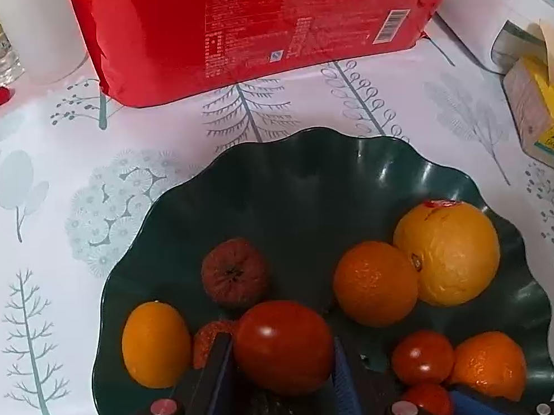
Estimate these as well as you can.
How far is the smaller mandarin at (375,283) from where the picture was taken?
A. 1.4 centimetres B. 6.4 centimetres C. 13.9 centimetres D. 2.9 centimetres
C. 13.9 centimetres
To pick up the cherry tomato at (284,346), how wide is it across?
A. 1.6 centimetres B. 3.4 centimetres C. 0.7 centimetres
B. 3.4 centimetres
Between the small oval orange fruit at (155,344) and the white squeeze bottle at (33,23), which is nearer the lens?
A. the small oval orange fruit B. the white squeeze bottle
A. the small oval orange fruit
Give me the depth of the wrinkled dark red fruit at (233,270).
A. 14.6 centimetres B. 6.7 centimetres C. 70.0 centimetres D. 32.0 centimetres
A. 14.6 centimetres
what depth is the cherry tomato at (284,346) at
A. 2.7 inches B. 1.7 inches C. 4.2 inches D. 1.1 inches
C. 4.2 inches
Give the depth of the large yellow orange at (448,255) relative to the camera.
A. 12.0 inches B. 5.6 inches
B. 5.6 inches
